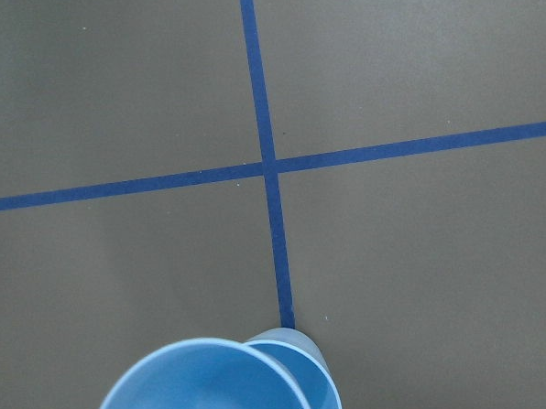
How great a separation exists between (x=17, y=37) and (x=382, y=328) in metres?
0.363

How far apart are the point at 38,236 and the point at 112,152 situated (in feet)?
0.287

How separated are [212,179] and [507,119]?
0.697 ft

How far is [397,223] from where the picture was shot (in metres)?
0.296

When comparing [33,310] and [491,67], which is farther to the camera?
[33,310]

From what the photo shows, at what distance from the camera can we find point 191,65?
0.323 metres

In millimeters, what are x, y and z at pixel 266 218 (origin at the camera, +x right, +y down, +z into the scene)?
(-5, 10, 308)

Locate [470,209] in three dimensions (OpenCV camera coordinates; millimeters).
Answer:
(136, 3, 291)

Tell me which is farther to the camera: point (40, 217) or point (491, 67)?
point (40, 217)

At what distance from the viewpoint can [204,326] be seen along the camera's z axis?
30.7 cm

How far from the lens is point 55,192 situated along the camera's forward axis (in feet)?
1.078

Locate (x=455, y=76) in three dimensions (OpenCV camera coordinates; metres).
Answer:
(0.129, -0.091, 0.298)

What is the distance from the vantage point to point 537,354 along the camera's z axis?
0.279 meters

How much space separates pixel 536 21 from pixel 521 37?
0.015 meters

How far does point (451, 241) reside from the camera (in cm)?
29.1

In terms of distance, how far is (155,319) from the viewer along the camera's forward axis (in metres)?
0.312

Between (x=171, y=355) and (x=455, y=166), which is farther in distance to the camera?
(x=455, y=166)

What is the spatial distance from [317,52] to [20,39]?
23.9 cm

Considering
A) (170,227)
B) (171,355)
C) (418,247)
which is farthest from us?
(170,227)

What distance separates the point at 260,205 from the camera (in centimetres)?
30.9

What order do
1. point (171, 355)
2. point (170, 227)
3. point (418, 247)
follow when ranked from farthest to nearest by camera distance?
point (170, 227)
point (418, 247)
point (171, 355)

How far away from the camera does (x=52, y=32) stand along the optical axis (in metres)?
0.339

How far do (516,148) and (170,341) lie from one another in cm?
28.0
